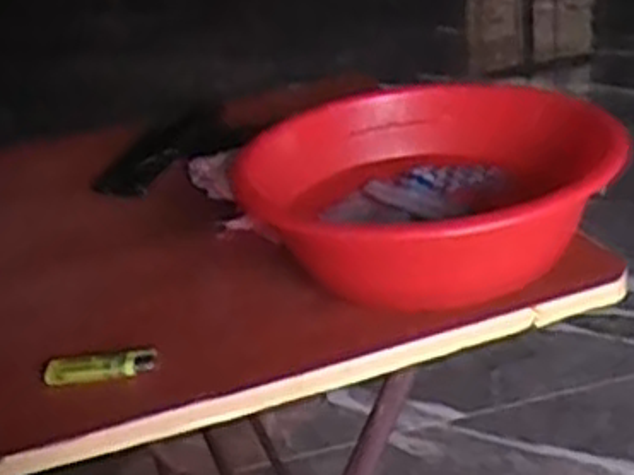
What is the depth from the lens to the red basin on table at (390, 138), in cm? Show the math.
Edge pixels: (231, 168), (627, 166)
Physical size parallel to the image plane ≈ 31.2 cm
Size in pixels = √((627 − 231)² + (168 − 166)²) = 396 px
Focal length ≈ 990 px
Depth = focal length × physical size / size in pixels = 990 × 31.2 / 396 = 78.0 cm
